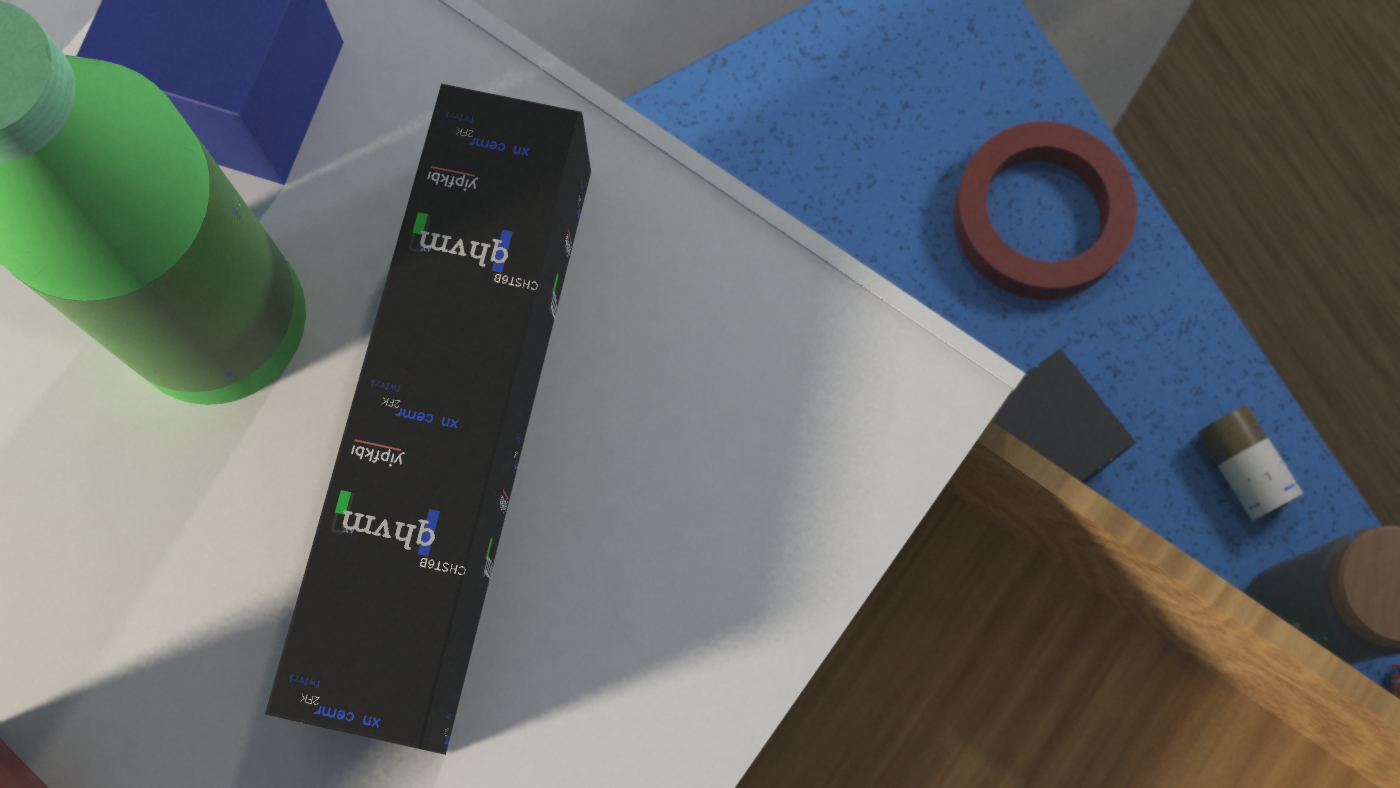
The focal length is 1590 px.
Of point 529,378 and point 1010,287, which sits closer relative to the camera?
point 529,378

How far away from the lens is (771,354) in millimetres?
474

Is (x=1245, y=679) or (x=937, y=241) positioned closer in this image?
(x=1245, y=679)

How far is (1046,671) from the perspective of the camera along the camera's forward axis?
54.2cm

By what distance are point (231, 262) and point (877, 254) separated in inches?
24.98

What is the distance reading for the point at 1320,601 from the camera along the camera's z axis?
31.99 inches

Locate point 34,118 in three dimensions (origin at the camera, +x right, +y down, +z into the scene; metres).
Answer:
(-0.133, -0.055, 0.317)

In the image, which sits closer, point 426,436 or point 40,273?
point 40,273

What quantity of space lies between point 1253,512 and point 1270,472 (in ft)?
0.09

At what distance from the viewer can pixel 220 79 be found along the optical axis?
0.44 metres

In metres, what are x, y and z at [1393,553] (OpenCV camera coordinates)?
(0.348, 0.080, 0.797)

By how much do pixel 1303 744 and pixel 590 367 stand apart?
0.904 feet

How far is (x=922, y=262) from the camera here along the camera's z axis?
39.01 inches

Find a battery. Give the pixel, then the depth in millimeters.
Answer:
[1250, 463], 927 millimeters

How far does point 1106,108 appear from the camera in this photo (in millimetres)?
2016

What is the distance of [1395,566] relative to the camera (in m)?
0.80

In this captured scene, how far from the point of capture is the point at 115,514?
0.46 m

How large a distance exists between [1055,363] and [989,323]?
91mm
